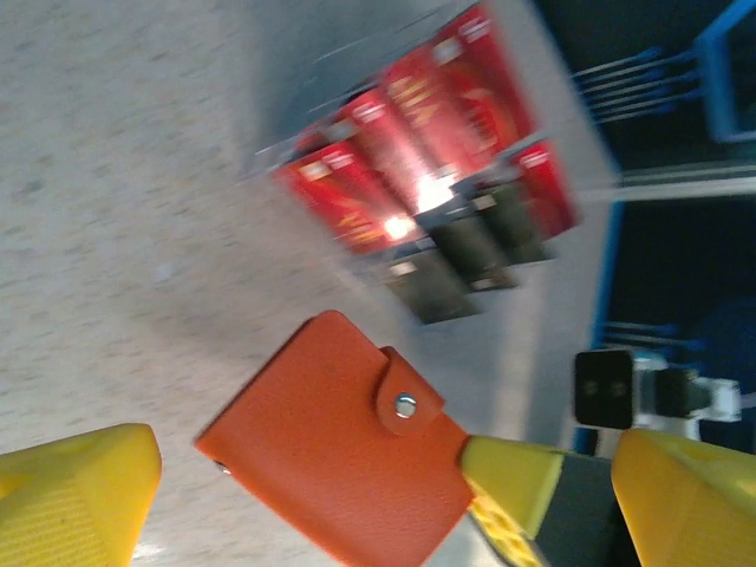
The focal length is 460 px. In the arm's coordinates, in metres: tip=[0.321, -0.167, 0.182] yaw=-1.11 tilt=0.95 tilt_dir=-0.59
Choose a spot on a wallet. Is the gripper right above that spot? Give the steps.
Wallet: at (337, 436)
Where the gripper would land: (92, 345)
Gap right in the picture ≈ 0.052 m
Gap up in the picture ≈ -0.030 m
Picture right, in the arm's axes = (cos(yaw), sin(yaw)) = (cos(-1.11), sin(-1.11)) = (0.445, -0.896)
Picture up, in the arm's axes = (-sin(yaw), cos(yaw)) = (0.896, 0.445)
Move = gap right × picture right + gap up × picture up = 0.052 × (0.445, -0.896) + (-0.030) × (0.896, 0.445) = (-0.004, -0.060) m
Goal = tip + move = (0.321, -0.167) + (-0.004, -0.060) = (0.317, -0.227) m
Length of the move = √((-0.004)² + (-0.060)²) = 0.060 m
Lined up (within 0.02 m)? 0.060 ≥ 0.02, so no
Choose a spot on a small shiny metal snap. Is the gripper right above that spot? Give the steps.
Small shiny metal snap: at (405, 404)
Where the gripper would land: (92, 345)
Gap right in the picture ≈ 0.078 m
Gap up in the picture ≈ -0.021 m
Picture right, in the arm's axes = (cos(yaw), sin(yaw)) = (cos(-1.11), sin(-1.11)) = (0.445, -0.896)
Picture up, in the arm's axes = (-sin(yaw), cos(yaw)) = (0.896, 0.445)
Move = gap right × picture right + gap up × picture up = 0.078 × (0.445, -0.896) + (-0.021) × (0.896, 0.445) = (0.016, -0.079) m
Goal = tip + move = (0.321, -0.167) + (0.016, -0.079) = (0.337, -0.246) m
Length of the move = √(0.016² + (-0.079)²) = 0.081 m
Lined up (within 0.02 m)? 0.081 ≥ 0.02, so no
